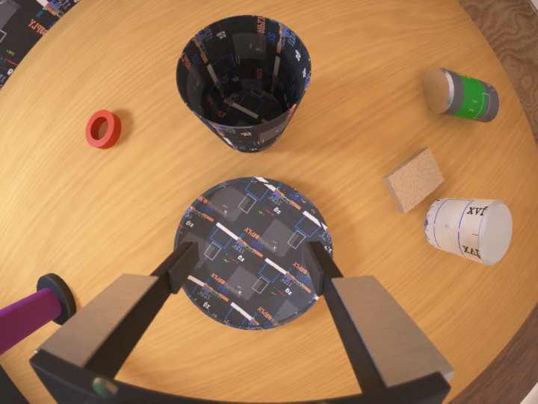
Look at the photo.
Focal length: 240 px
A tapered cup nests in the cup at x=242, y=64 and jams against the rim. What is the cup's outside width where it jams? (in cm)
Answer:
9.1cm.
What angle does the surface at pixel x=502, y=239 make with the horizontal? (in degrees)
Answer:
0°.
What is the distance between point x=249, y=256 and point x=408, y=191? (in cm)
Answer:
21.0cm.
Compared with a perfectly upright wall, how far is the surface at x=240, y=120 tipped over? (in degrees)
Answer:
90°.
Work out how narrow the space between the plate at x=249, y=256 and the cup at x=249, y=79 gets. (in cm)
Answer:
2.8cm.
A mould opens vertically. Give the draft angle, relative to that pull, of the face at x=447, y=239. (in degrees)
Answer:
0°.
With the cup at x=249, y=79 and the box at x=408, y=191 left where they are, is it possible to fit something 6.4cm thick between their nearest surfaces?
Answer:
Yes.
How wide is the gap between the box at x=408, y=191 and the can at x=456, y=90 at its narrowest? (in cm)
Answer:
5.2cm.
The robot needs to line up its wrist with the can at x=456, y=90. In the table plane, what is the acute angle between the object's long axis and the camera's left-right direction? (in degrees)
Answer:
3°.
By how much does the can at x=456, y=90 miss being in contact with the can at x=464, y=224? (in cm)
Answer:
11.4cm.
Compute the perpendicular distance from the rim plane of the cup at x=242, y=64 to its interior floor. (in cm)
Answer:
12.8cm.
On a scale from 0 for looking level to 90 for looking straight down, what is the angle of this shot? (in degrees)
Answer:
87°.
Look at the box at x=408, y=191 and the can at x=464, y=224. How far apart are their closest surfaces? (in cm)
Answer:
2.0cm.
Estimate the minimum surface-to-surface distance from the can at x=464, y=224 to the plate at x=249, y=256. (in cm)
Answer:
14.4cm.
